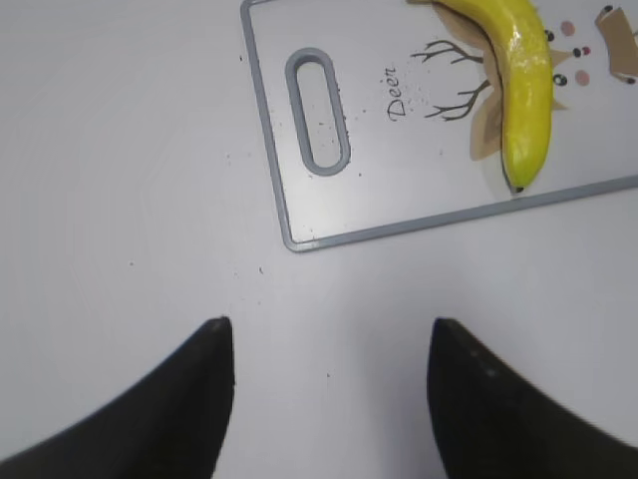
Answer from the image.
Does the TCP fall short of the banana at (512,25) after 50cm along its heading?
No.
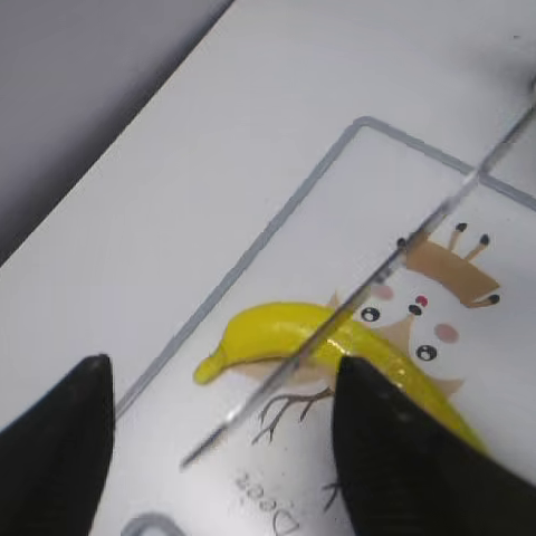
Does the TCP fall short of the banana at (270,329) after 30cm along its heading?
No.
